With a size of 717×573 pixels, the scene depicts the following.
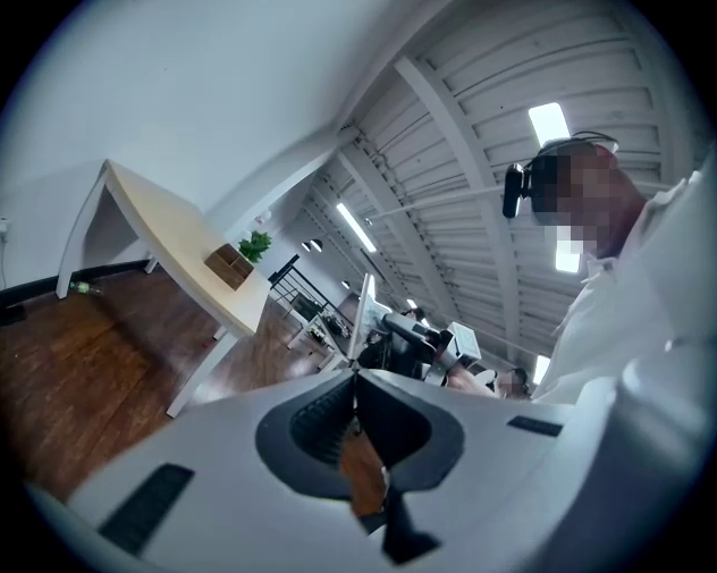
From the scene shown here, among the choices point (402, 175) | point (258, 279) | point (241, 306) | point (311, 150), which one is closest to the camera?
point (241, 306)

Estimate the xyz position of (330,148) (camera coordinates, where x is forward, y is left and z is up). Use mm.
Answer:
(1766, 339, 1708)

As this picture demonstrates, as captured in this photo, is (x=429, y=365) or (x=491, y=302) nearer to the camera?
(x=429, y=365)

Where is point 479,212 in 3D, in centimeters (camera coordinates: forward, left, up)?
(184.9, -155.3, 95.0)

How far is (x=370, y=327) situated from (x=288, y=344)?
122.48 inches

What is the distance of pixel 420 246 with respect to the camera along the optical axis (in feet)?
10.235

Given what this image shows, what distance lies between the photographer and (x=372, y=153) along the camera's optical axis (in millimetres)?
2301

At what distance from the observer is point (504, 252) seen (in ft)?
5.719

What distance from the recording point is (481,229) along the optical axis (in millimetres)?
2009

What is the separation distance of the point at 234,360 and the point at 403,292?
4.029 meters

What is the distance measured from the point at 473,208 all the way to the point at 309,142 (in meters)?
2.176

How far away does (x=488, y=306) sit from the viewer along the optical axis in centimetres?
298.0

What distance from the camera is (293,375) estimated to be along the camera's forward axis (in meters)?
2.272

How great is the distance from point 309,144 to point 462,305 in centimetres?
419.9

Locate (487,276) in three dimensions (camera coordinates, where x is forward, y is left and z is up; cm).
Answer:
(252.3, -218.4, 17.4)

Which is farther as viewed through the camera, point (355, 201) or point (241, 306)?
point (355, 201)

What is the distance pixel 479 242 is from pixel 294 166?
266.5 cm

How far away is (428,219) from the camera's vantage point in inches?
105.16

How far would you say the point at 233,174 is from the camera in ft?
3.796

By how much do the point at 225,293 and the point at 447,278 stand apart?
377.5cm

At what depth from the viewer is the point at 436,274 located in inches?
133.18

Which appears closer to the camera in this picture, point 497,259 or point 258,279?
point 258,279

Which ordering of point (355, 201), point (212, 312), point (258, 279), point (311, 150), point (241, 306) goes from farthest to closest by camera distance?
point (355, 201) > point (311, 150) > point (258, 279) > point (241, 306) > point (212, 312)
